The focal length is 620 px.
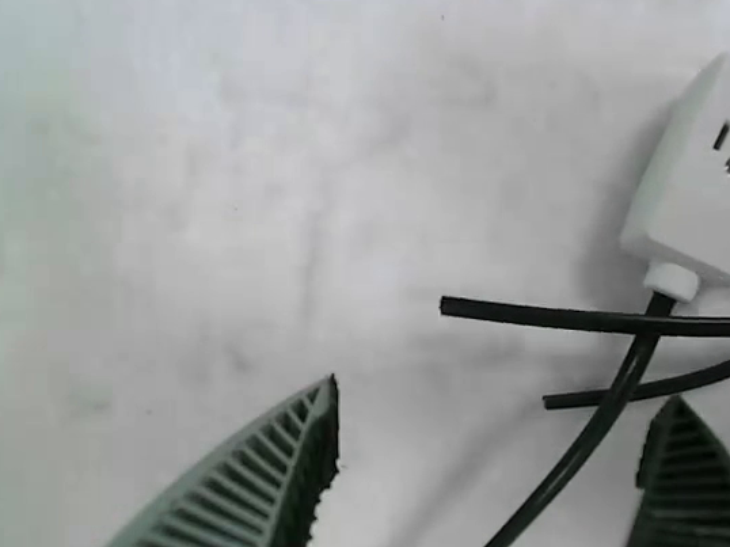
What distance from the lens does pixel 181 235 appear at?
0.156 metres

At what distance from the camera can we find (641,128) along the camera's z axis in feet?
0.479

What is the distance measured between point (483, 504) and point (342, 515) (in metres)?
0.034

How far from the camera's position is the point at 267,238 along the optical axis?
0.154m

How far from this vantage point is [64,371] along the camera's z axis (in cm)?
15.8

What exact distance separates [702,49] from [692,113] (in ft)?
0.089

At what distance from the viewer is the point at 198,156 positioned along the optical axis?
157mm

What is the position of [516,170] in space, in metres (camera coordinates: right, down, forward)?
(0.036, -0.025, 0.148)

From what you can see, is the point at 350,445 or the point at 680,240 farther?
the point at 350,445

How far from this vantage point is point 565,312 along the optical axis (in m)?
0.133

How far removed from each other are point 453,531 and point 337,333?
54 mm

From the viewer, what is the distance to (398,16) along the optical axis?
15.2 cm

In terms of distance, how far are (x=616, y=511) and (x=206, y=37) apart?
152 millimetres

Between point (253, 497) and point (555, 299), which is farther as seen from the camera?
point (555, 299)

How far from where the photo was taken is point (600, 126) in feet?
0.481

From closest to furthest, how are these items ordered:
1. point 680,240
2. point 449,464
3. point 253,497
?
point 253,497, point 680,240, point 449,464

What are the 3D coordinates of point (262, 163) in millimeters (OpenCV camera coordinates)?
(-26, -28, 155)

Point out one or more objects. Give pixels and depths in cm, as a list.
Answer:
- white socket [719,177]: 12.6 cm
